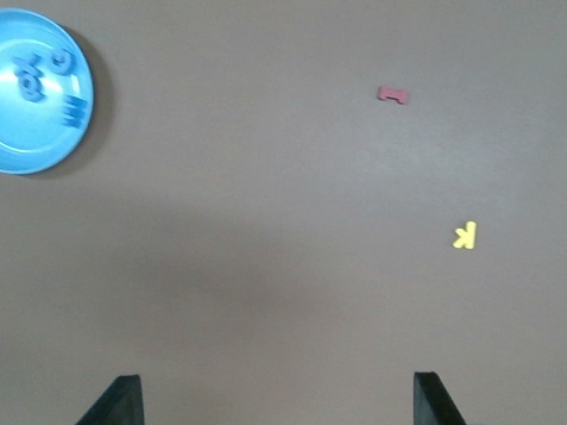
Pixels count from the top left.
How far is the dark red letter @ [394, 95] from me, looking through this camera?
About 21.6 inches.
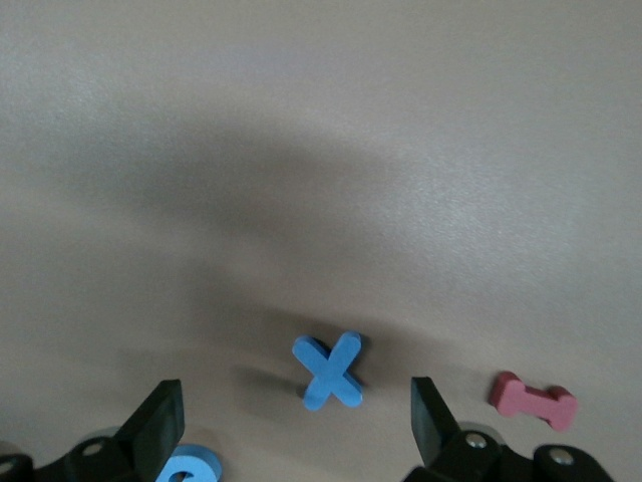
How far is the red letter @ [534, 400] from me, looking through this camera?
About 6.4 inches.
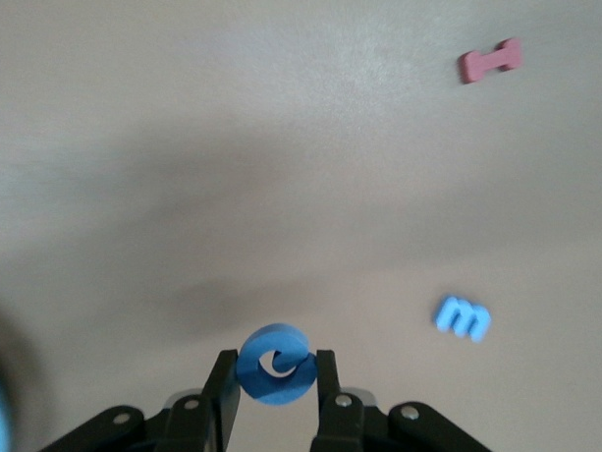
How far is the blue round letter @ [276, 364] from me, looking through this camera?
About 5.9 inches.
